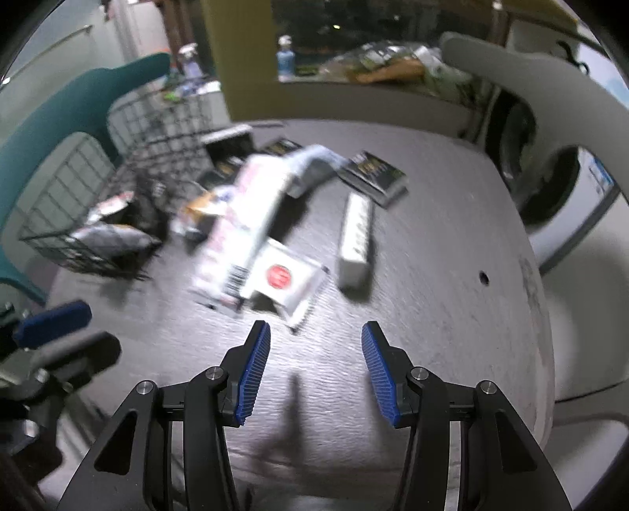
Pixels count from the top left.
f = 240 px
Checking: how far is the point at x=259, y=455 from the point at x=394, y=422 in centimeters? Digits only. 13.3
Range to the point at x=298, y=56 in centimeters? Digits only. 68.2
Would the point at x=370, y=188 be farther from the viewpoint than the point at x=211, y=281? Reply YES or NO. YES
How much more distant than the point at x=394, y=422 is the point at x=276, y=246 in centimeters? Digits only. 14.0
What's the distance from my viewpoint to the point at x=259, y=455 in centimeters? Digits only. 13.4
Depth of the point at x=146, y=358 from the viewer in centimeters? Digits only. 17.1
